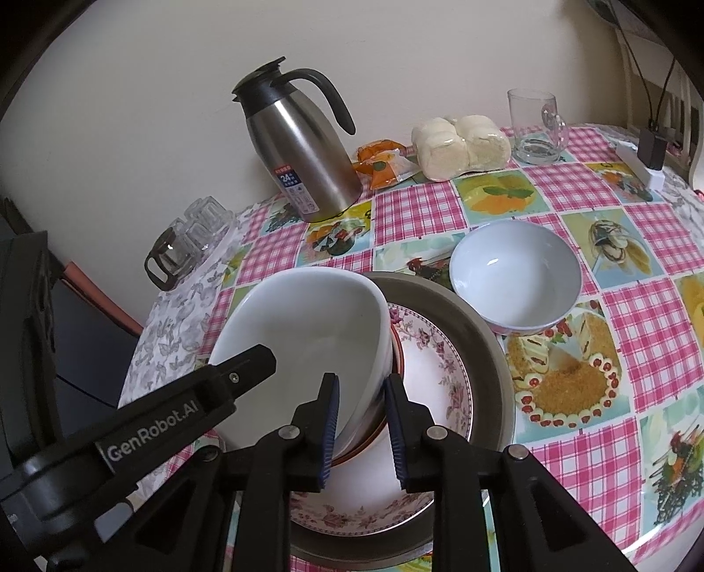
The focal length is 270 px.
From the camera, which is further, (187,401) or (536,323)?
(536,323)

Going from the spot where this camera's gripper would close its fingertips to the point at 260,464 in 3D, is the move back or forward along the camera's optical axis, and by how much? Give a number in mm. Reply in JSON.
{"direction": "back", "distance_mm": 68}

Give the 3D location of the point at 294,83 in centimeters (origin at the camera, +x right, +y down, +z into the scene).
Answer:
(-12.5, -45.3, 38.9)

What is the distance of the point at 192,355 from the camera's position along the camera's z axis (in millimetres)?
383

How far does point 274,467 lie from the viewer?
0.201 feet

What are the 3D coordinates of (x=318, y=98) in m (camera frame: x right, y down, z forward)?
(-0.076, -0.426, 0.416)

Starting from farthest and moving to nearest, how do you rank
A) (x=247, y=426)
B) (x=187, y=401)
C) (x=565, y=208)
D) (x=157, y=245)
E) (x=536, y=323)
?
1. (x=157, y=245)
2. (x=565, y=208)
3. (x=536, y=323)
4. (x=247, y=426)
5. (x=187, y=401)

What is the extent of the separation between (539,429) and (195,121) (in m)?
0.80

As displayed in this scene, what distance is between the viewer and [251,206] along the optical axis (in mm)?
626

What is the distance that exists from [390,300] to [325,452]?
6.03 inches

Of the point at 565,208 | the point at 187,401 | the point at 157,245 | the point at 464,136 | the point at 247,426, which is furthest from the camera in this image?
the point at 157,245

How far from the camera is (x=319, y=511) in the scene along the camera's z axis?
0.499ft

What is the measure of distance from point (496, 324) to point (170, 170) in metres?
0.80

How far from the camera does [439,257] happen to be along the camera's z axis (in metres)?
0.29

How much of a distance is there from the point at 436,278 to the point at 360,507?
22.6 cm

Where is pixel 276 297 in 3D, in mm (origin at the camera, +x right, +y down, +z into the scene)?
(-52, -8, 169)

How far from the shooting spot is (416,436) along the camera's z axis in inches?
3.04

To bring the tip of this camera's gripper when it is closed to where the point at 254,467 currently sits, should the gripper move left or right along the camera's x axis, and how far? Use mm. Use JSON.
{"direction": "left", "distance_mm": 29}

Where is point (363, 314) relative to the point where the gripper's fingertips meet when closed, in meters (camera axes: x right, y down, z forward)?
(0.003, -0.034, 0.022)

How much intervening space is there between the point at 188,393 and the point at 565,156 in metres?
0.55

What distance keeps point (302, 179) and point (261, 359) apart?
12.65 inches

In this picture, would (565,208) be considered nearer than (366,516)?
No

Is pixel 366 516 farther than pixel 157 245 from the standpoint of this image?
No

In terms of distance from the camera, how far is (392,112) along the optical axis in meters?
0.43

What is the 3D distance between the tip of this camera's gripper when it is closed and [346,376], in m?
0.03

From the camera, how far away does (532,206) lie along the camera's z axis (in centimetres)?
27.1

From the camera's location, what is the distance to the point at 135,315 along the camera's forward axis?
1155 mm
